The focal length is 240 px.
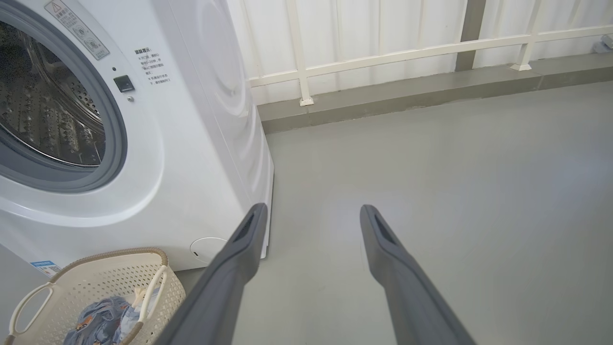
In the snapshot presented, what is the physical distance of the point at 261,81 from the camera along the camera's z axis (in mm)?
1086

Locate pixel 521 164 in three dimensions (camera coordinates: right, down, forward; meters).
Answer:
(0.643, -0.021, 0.680)

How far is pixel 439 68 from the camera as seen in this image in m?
1.189

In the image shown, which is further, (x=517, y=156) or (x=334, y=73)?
(x=334, y=73)

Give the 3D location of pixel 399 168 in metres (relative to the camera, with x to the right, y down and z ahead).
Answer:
(0.310, -0.009, 0.774)

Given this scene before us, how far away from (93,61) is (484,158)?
3.131 ft

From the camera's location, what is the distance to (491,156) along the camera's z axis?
735 mm

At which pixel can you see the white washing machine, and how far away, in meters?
[210, 95], 0.393 meters

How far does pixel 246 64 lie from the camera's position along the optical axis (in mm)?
1068

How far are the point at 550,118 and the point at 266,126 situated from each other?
1113 mm

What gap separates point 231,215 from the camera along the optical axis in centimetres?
46.3

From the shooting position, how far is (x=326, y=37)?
1.033 metres

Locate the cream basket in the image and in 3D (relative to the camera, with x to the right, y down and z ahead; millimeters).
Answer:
(95, 281), at (-485, 255, 533)

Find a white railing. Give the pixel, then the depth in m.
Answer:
(383, 53), 1.046 m

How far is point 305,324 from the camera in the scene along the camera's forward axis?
0.449 meters

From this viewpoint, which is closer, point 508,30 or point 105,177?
point 105,177

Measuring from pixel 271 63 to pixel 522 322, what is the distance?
3.786 feet

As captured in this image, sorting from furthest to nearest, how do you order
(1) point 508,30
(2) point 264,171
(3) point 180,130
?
(1) point 508,30 → (2) point 264,171 → (3) point 180,130

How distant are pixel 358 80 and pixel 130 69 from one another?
108.7 centimetres

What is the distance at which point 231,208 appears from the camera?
17.80 inches
